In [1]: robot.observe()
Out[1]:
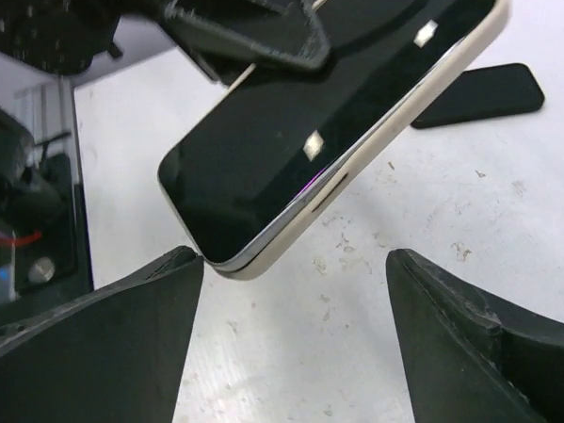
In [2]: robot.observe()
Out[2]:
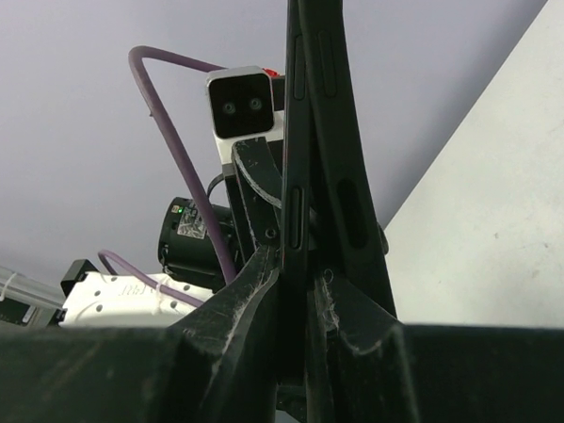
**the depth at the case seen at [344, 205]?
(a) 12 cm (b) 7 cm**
a

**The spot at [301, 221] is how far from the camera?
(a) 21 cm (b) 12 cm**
b

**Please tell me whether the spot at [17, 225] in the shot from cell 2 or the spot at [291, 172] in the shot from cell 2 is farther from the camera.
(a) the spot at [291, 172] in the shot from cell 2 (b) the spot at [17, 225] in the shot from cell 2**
b

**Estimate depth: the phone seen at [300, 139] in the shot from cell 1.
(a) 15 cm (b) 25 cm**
a

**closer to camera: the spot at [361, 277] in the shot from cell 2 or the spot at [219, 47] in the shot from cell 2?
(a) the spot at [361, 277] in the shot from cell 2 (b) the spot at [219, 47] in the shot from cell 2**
a

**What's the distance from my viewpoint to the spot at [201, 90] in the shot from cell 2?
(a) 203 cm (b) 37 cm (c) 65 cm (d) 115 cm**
c

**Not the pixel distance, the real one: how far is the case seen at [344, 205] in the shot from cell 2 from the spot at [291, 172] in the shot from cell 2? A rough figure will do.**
2 cm.

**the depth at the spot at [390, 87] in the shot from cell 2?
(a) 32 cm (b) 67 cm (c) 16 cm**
b

